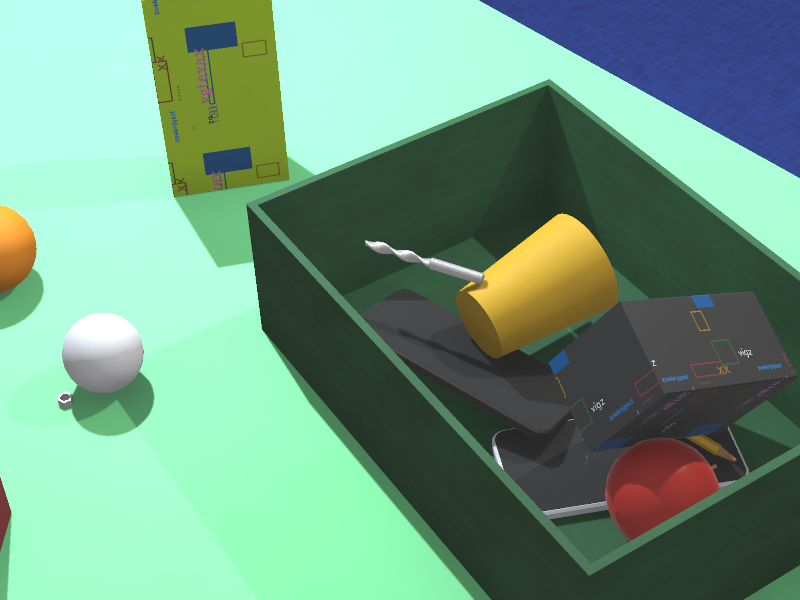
- the ball seen at (102, 353) distance from lens: 104.1 cm
- camera-nearest of the cup seen at (539, 288) and the spot at pixel (493, 228): the cup seen at (539, 288)
- d_depth(the spot at pixel (493, 26), the spot at pixel (257, 408)): 35.1 cm
- range to the phone seen at (468, 366): 104.0 cm
